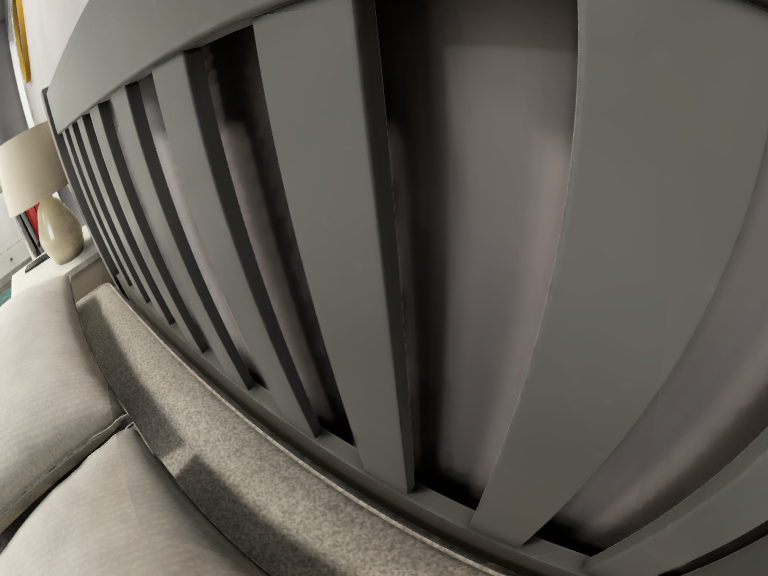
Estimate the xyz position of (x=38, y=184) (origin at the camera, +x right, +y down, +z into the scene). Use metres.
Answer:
(-0.917, -0.275, 0.610)

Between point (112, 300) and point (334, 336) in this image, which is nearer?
point (334, 336)

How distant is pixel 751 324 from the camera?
0.11m

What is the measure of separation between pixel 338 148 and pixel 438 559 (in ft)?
1.19

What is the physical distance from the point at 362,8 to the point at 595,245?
0.381ft

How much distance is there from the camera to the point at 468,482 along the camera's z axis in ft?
1.18

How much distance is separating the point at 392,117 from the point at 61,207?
3.695ft

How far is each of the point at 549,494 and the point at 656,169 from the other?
0.692 ft

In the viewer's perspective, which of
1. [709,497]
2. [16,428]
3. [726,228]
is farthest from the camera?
[16,428]

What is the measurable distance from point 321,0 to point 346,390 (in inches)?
9.88

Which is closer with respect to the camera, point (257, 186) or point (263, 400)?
point (257, 186)

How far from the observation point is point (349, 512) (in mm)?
331

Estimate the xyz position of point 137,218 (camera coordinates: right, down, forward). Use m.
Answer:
(-0.328, -0.093, 0.395)

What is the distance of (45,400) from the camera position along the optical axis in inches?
11.84

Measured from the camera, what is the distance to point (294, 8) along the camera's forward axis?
0.11m

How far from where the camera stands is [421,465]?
40.2 centimetres

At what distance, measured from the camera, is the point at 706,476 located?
16.2 cm

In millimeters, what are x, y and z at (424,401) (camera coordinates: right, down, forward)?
(36, 102, 311)

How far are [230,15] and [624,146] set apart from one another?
0.553ft

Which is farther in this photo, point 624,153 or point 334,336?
point 334,336

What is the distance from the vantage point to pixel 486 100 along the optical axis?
0.464 feet

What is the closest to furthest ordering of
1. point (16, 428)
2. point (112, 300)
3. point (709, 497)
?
point (709, 497) → point (16, 428) → point (112, 300)

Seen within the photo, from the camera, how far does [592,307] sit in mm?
114
